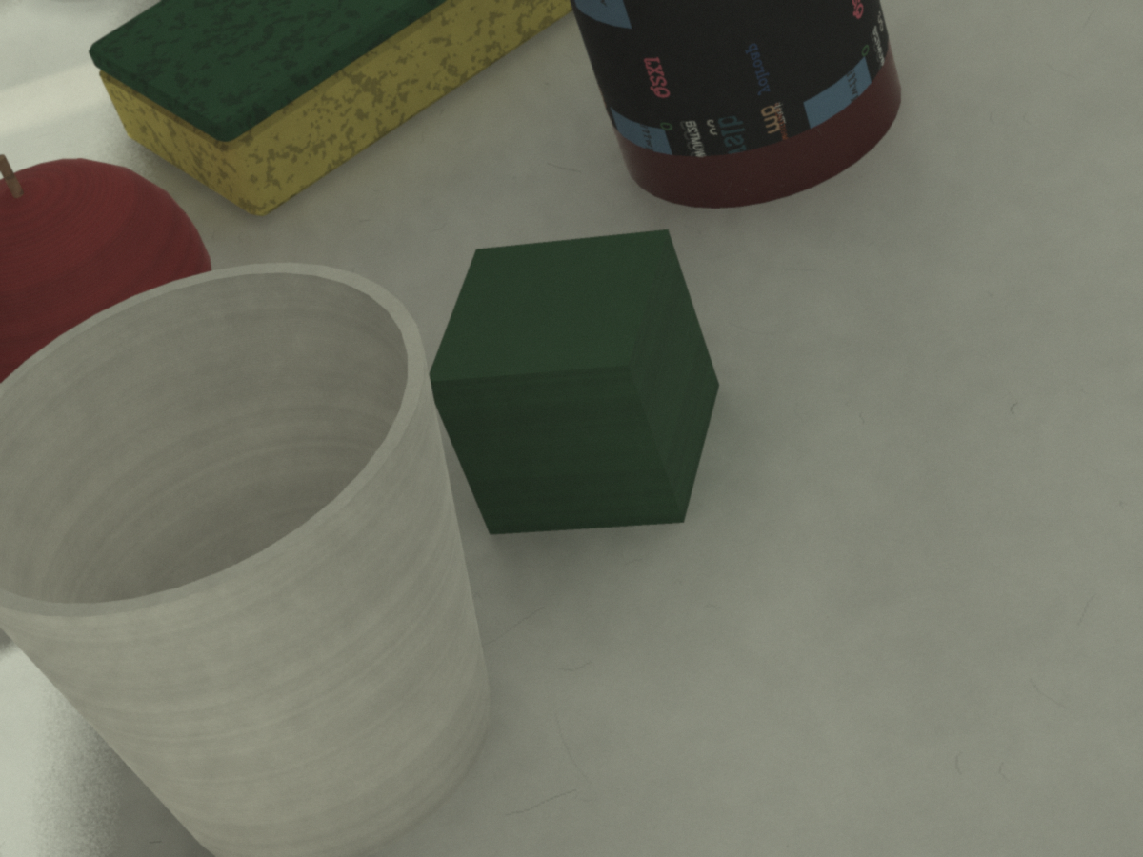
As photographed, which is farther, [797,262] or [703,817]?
[797,262]

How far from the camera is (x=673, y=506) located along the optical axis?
0.531m

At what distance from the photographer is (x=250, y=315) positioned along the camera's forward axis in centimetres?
49.8

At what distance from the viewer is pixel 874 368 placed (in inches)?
21.75

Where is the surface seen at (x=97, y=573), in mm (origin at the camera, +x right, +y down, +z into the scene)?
(-90, 28, 504)

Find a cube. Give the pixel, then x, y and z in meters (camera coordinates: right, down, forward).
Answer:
(576, 384), at (0.001, -0.009, 0.514)

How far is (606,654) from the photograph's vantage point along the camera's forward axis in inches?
20.11

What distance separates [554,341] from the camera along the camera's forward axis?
0.520m

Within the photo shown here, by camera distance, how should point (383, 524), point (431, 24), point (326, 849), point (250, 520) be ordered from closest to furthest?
point (383, 524), point (326, 849), point (250, 520), point (431, 24)

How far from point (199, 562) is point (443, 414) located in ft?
0.184

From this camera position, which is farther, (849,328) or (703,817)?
(849,328)

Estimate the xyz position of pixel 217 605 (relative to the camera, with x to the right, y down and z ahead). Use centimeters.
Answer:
(-5.7, 2.9, 43.0)

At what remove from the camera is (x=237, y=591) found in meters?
0.430

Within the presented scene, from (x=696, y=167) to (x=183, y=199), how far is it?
5.91 inches

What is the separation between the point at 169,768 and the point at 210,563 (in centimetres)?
6.3

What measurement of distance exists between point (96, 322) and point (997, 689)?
17.9 centimetres

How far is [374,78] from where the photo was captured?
2.190 feet

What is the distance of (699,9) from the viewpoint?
57.6 centimetres
